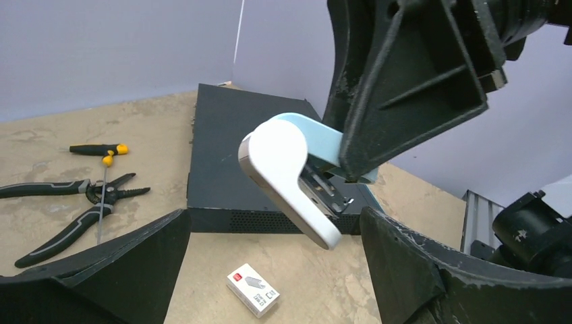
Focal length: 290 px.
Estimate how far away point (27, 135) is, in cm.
45.1
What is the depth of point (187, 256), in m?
0.345
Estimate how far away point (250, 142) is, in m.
0.116
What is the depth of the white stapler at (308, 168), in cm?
13.2
